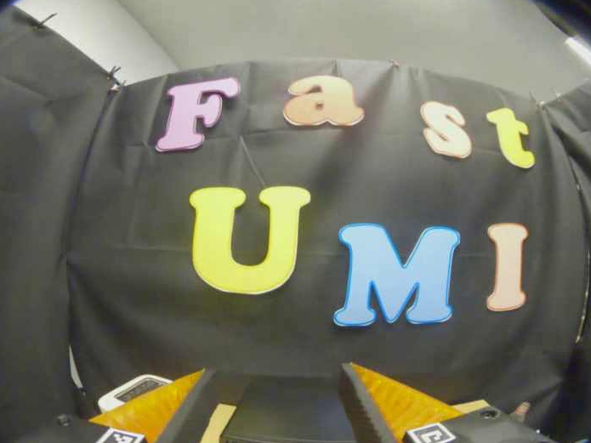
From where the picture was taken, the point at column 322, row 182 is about 781mm away.
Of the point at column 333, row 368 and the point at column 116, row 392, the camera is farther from the point at column 333, row 368.
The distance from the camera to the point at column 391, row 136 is 790mm.
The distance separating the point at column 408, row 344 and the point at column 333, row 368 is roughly 233mm.
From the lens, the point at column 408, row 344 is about 665mm away.
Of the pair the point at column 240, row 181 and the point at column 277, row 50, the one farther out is the point at column 277, row 50.
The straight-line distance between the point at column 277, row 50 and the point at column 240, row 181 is 2092mm.
